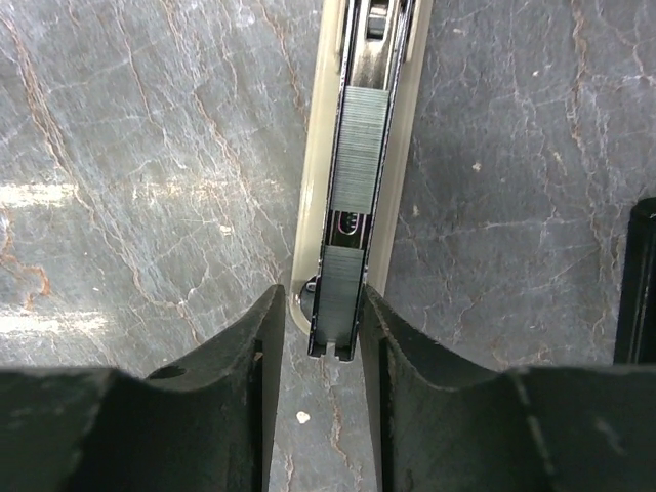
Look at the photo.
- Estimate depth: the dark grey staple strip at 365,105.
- 0.110 m
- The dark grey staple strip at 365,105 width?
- 0.012 m
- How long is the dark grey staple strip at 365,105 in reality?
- 0.035 m
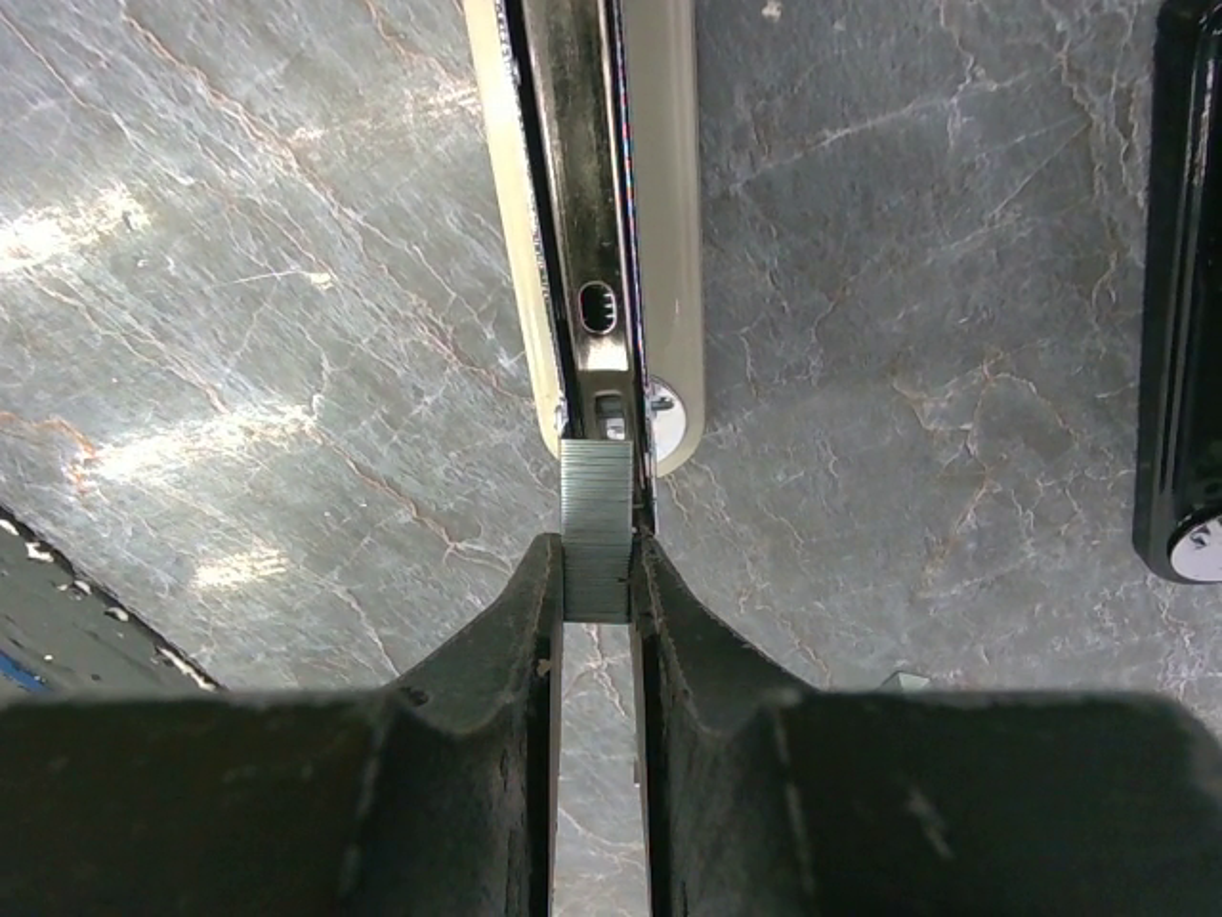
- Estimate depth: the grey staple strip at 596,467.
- 0.130 m
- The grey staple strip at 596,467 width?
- 0.012 m
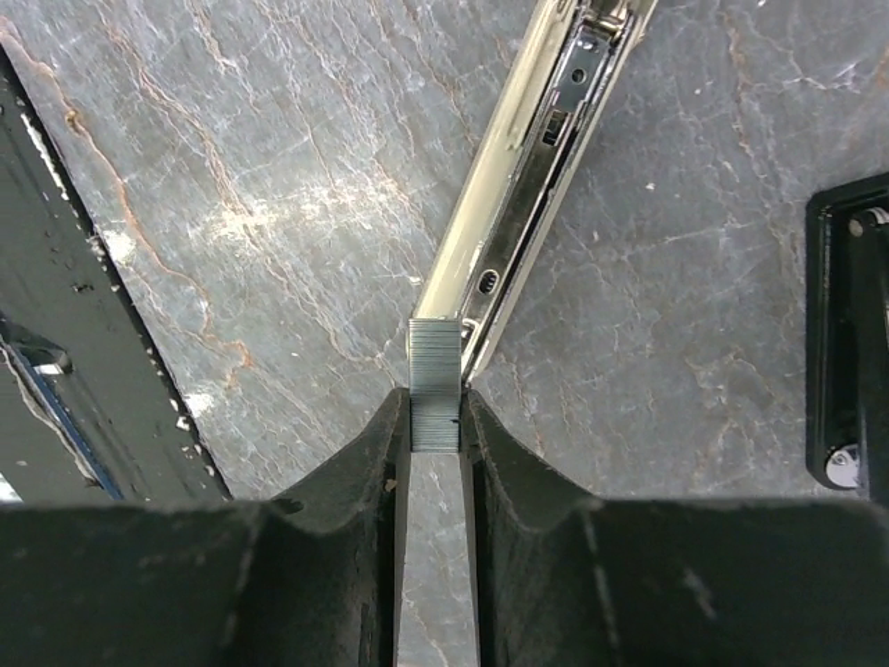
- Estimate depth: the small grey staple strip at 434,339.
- 0.131 m
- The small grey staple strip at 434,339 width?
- 0.012 m
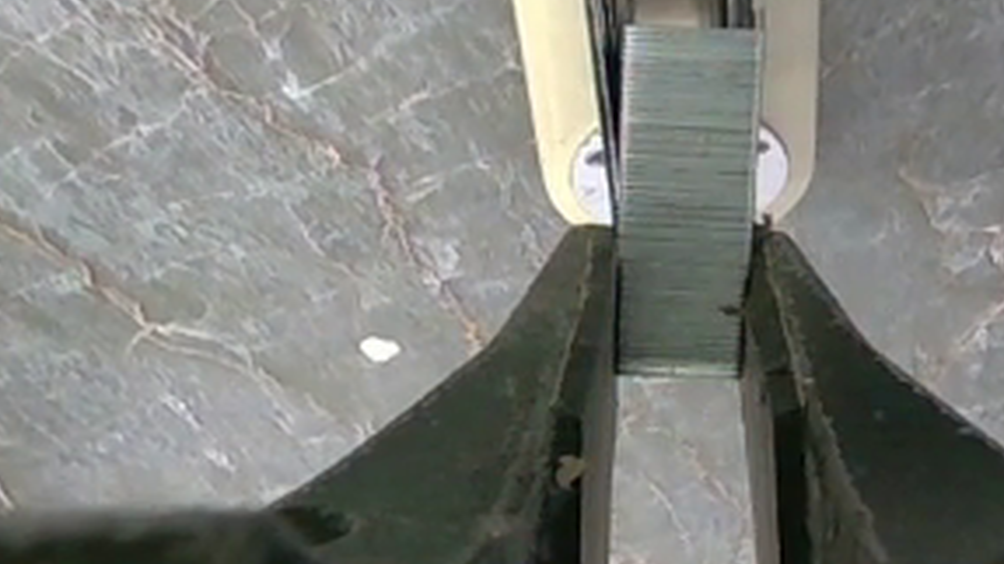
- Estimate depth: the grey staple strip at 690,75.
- 0.128 m
